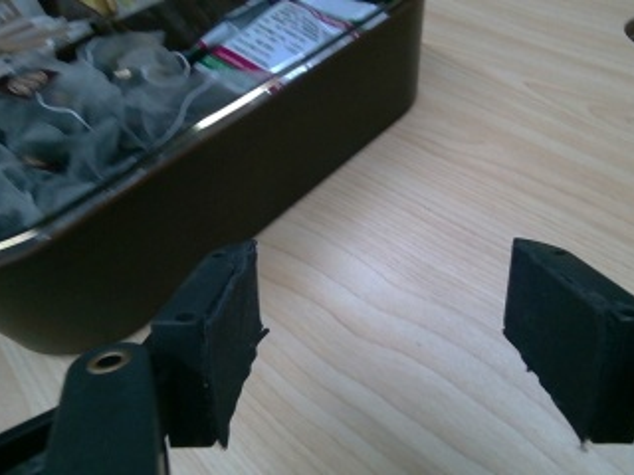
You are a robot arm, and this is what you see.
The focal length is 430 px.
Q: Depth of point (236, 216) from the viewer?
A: Approx. 18.7 centimetres
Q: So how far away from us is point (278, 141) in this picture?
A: Approx. 18.1 centimetres
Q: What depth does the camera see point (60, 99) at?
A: Approx. 17.9 centimetres
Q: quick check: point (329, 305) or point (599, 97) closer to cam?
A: Point (329, 305)
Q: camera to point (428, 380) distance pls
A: Approx. 15.6 centimetres
